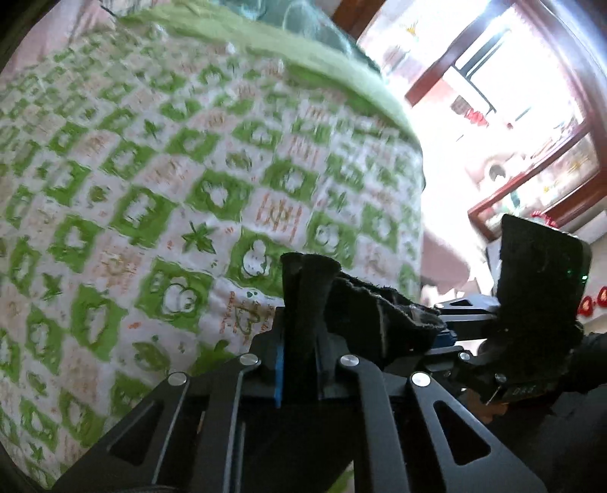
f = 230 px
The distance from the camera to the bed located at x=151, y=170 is 151 millimeters.
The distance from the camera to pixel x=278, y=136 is 208 millimeters.
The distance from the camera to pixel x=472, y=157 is 2157 millimeters.
